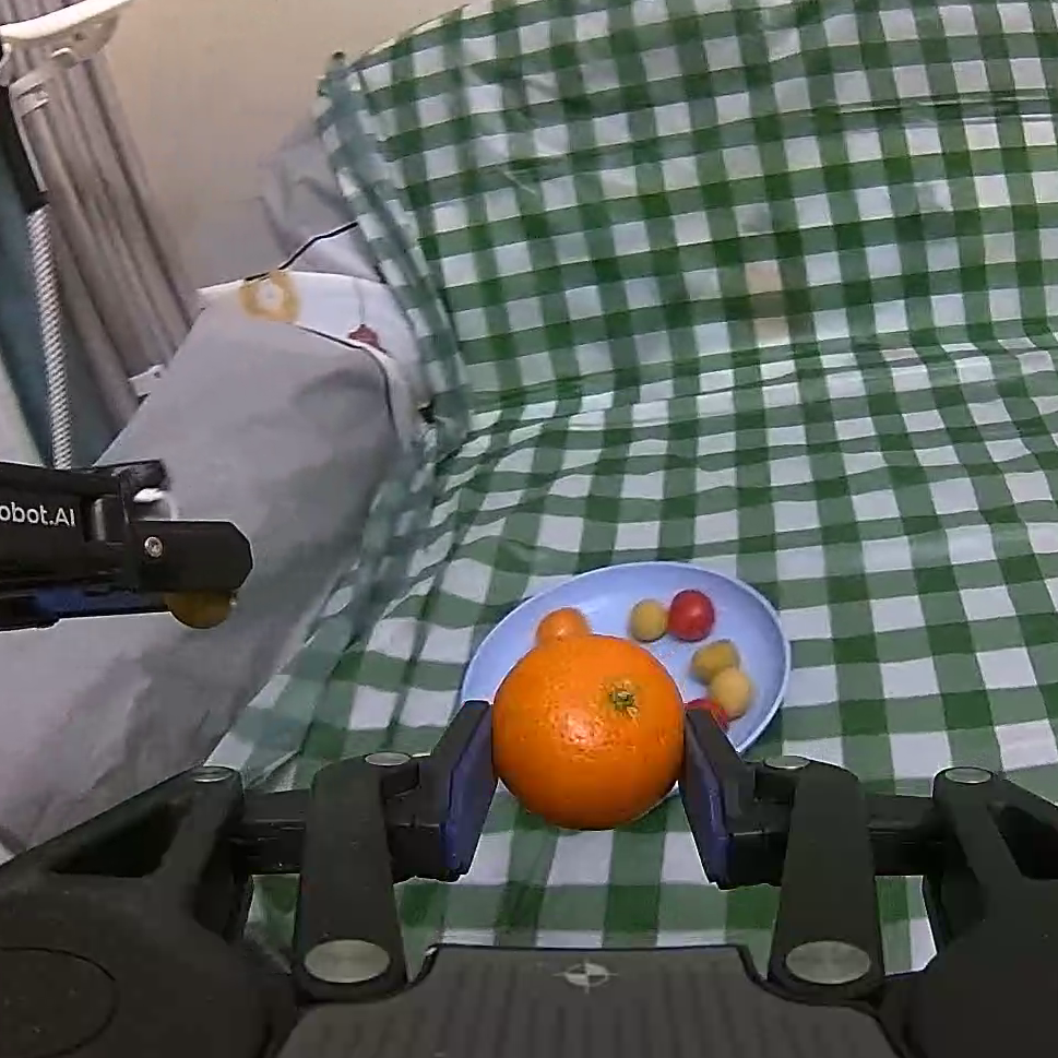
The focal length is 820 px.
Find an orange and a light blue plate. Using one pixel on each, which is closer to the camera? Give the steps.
Orange: at (586, 715), depth: about 12.4 cm
Light blue plate: at (605, 592), depth: about 55.3 cm
Compare the depths: 12.4 < 55.3
Closer: orange
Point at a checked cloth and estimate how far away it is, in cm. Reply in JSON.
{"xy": [1006, 292], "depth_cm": 71.0}
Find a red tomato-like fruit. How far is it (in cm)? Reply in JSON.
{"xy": [690, 611], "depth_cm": 50.8}
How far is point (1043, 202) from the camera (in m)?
0.659
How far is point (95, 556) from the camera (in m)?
0.125
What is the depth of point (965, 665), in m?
0.442
